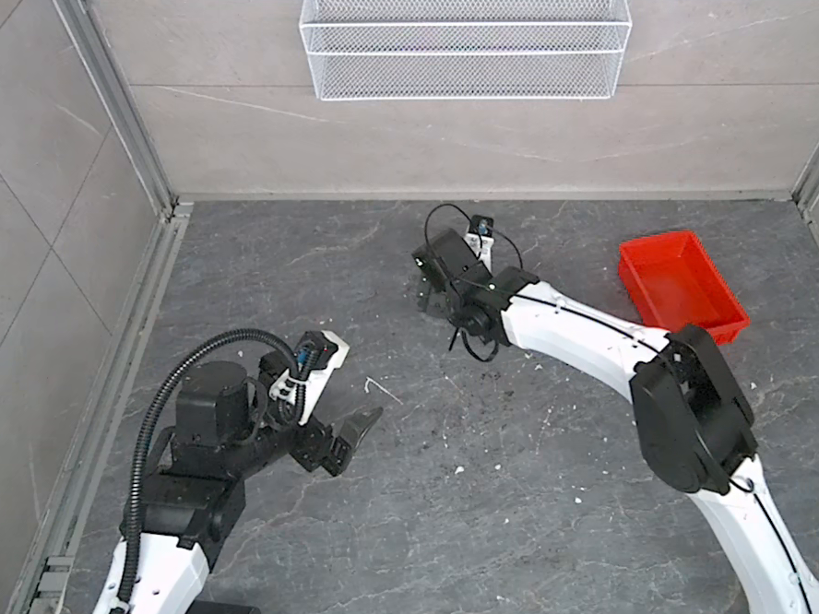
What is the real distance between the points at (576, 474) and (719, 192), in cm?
65.8
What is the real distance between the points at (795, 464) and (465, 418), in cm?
45.8
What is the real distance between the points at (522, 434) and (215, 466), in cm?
46.8
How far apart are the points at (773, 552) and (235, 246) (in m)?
0.91
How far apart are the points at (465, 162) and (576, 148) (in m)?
0.20
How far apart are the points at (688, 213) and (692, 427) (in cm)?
71.4
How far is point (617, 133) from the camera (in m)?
1.18
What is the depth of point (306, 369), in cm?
64.6
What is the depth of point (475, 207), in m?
1.23
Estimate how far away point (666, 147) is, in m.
1.19
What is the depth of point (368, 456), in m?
0.92
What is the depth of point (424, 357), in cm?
102.4
